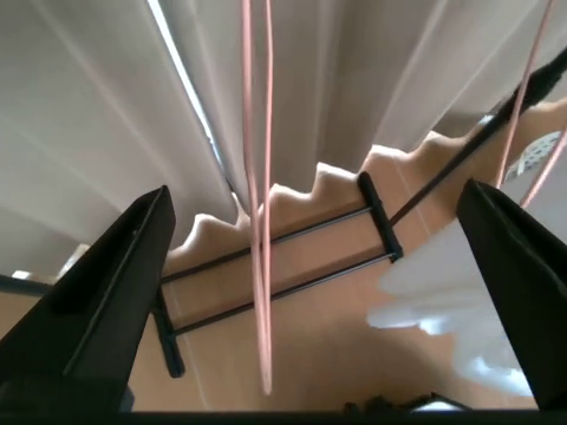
Checking: how far is the point at (406, 241) from the point at (43, 77), in millimeters?
=> 1067 millimeters
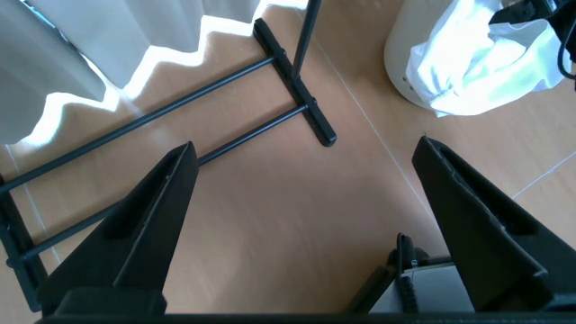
Checking: how far is the point at (346, 24) from the point at (153, 115), in millimeters?
=> 610 millimeters
